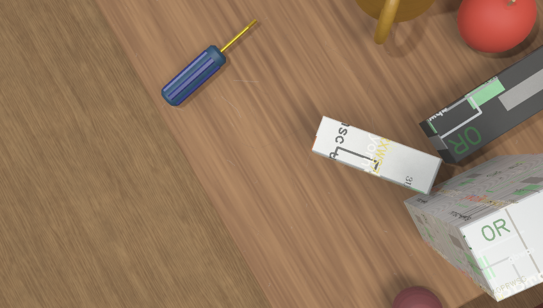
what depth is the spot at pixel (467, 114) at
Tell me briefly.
From where the picture was taken, the spot at pixel (467, 114) is about 36.9 cm away.
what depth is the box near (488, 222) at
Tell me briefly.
From where the picture was taken, the box near (488, 222) is about 23.1 cm away.
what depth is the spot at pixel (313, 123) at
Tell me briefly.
From where the picture was taken, the spot at pixel (313, 123) is about 42.3 cm away.
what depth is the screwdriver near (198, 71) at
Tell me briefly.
From where the picture was taken, the screwdriver near (198, 71) is about 41.5 cm away.
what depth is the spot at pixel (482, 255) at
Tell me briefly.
From where the picture was taken, the spot at pixel (482, 255) is about 23.1 cm away.
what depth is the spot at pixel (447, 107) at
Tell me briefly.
From where the picture was taken, the spot at pixel (447, 107) is about 37.2 cm away.
